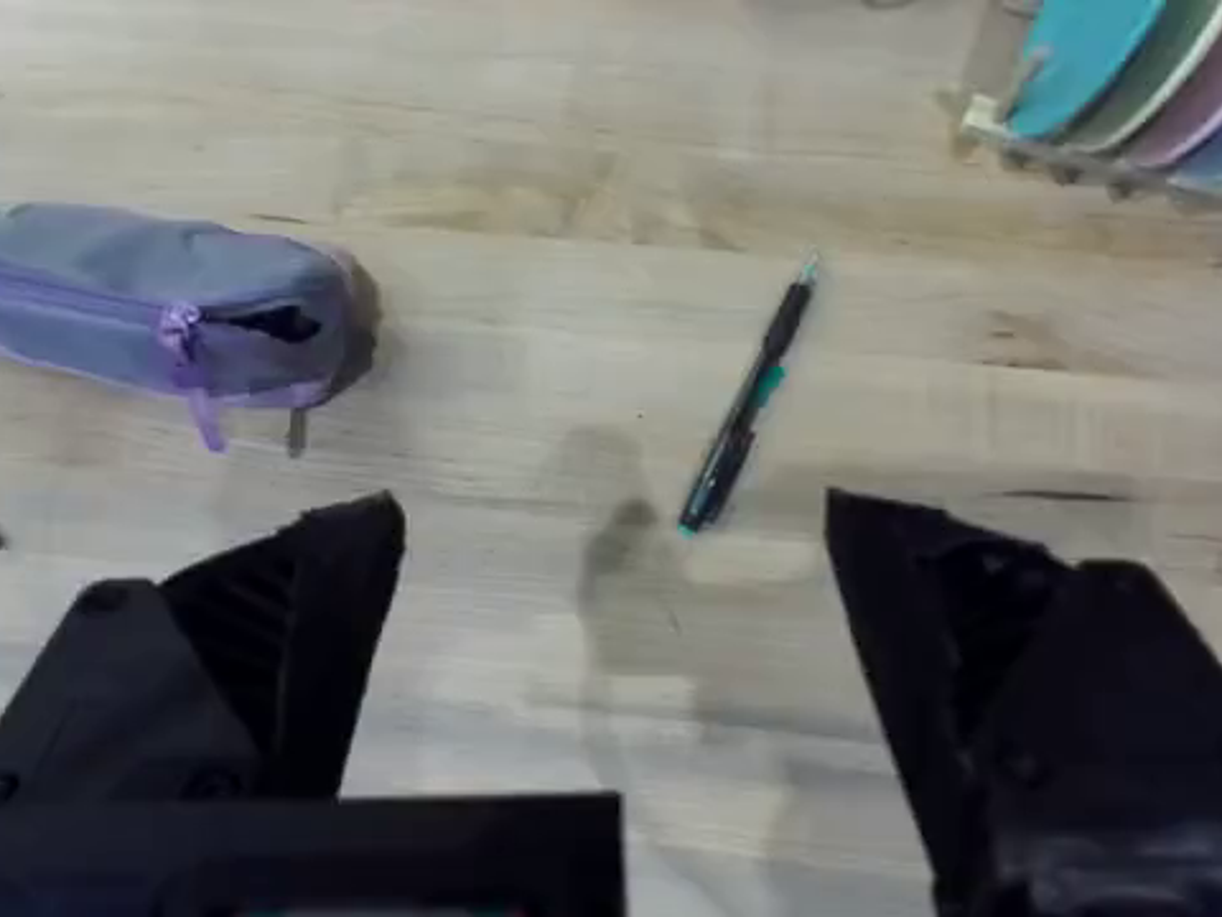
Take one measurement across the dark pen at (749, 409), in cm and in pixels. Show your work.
Real size ~ 14.0 cm
Edges: (690, 532), (816, 271)
Apparent size = sqrt((816 - 690)**2 + (532 - 271)**2) = 290 px
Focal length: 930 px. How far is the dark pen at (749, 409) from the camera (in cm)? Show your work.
Depth = focal length * real size / apparent size = 930 * 14.0 / 290 = 44.9 cm
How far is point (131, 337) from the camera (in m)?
0.386
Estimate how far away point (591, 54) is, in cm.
47.1
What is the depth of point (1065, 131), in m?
0.386
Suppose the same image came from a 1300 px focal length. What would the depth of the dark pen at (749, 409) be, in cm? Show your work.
Depth = focal length * real size / apparent size = 1300 * 14.0 / 290 = 62.8 cm
